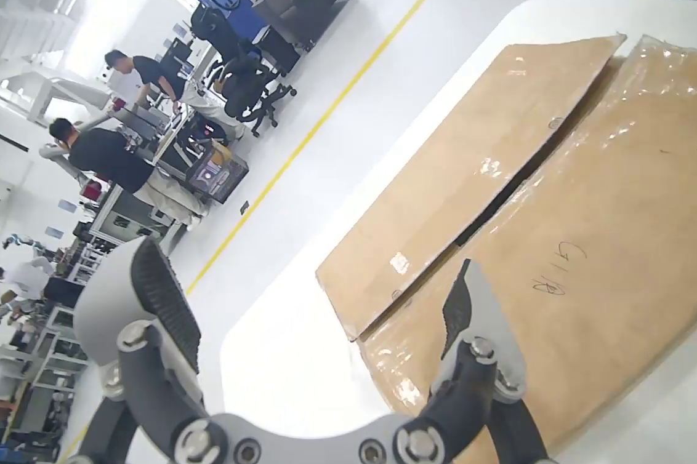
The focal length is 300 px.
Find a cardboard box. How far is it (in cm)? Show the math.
Pixel: (522, 100)
Edges: (339, 319), (574, 41)
Span in pixels = sqrt((574 - 339)^2 + (319 - 41)^2) = 364 px
Physical span ≈ 32.1 cm
Depth = focal length * physical span / span in pixels = 300 * 32.1 / 364 = 26.5 cm
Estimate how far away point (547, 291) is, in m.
0.179
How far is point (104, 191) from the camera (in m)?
3.294
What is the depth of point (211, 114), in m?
3.359
